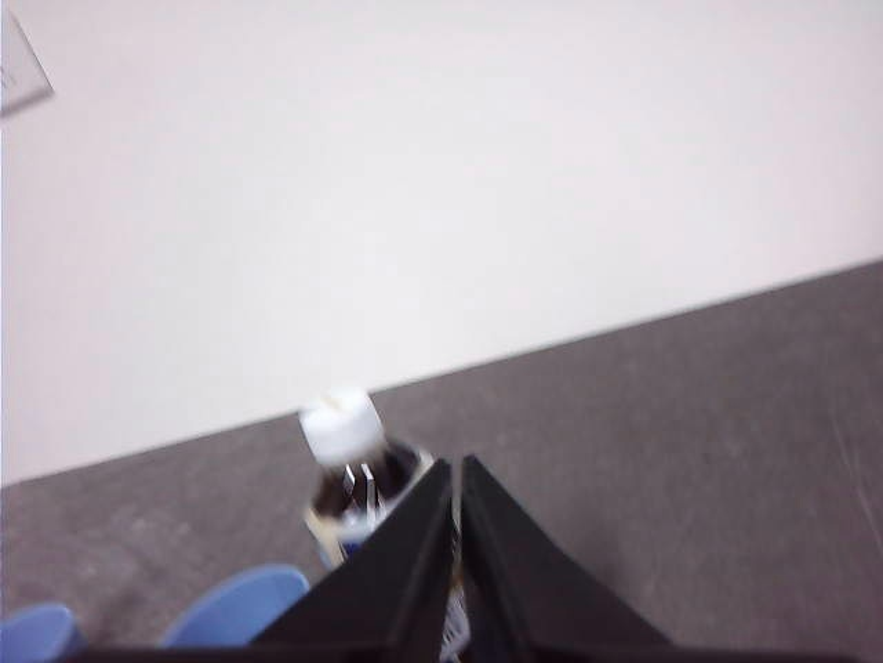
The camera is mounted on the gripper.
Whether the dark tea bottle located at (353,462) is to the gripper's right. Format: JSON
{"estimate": false}

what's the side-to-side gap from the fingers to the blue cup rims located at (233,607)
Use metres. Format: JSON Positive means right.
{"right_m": -0.119}

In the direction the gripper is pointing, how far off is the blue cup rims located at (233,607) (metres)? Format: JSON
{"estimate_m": 0.156}

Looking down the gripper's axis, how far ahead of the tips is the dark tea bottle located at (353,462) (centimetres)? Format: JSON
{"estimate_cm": 11.4}

